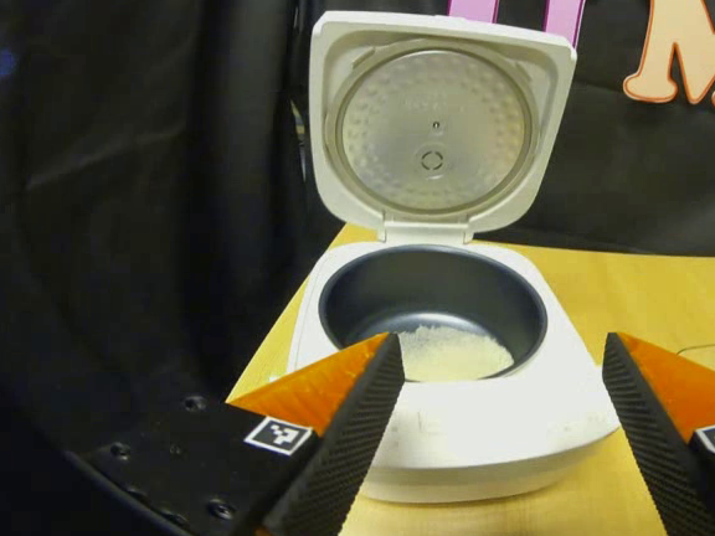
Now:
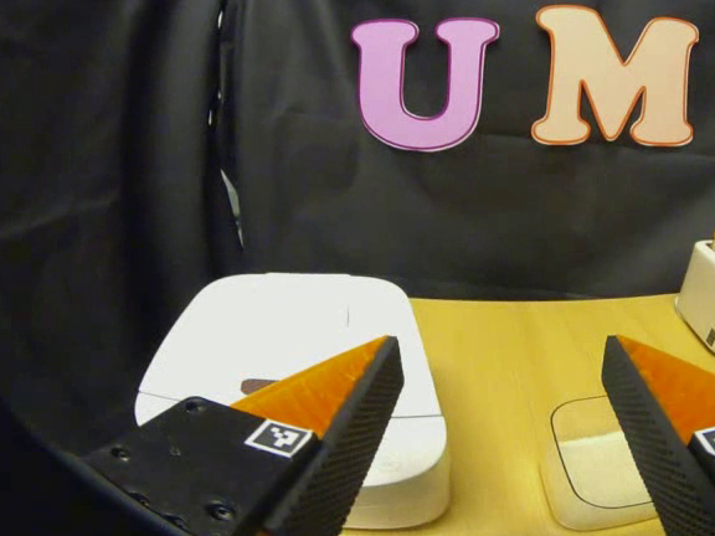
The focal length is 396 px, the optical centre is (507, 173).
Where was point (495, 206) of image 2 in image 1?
[577, 156]
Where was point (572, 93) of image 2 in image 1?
[665, 54]
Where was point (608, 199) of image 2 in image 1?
[684, 159]
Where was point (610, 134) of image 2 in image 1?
[694, 97]
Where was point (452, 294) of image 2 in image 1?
[529, 240]
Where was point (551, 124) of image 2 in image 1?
[642, 80]
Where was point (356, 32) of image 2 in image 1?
out of view
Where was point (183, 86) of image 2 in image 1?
[259, 12]
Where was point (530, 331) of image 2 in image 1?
[608, 281]
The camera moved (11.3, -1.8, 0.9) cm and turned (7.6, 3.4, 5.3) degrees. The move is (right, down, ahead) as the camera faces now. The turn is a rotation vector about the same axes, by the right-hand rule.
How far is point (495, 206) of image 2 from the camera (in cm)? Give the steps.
Match in image 1: (577, 156)
Lens distortion: small
Without the rotation = (577, 156) rotated by (-7.6, -3.4, -5.3) degrees = (554, 203)
Disparity in x = 554 − 495 = 59 px
Pixels from centre = 554 − 507 = 47 px
Depth = (focal length × move right − pixels from centre × move ahead) ÷ disparity = (396 × 11.3 − 47 × 0.9) ÷ 59 = (4474.8 − 42.3) ÷ 59 = 4432.5 ÷ 59 = 75.1 cm
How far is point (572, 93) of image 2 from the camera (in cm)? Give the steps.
Match in image 1: (665, 54)
Lens distortion: too large to triangulate
Depth by eye ≈ 70.1 cm
